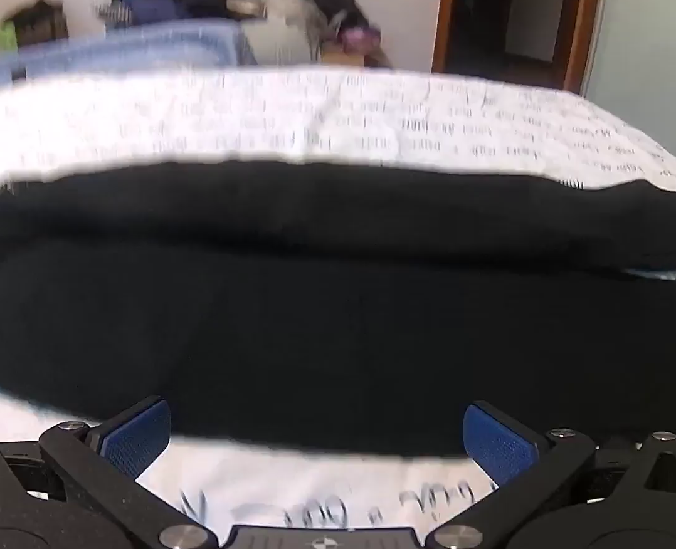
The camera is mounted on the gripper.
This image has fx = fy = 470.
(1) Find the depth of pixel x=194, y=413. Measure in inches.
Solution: ~9.9 in
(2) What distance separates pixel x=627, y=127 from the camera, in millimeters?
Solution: ~659 mm
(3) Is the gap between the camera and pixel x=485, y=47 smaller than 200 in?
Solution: yep
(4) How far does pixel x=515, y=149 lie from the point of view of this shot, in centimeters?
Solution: ~57.1 cm
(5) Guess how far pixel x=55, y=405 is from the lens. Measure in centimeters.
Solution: ~25.3 cm
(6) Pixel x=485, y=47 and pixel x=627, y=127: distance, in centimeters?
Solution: ~298.2 cm
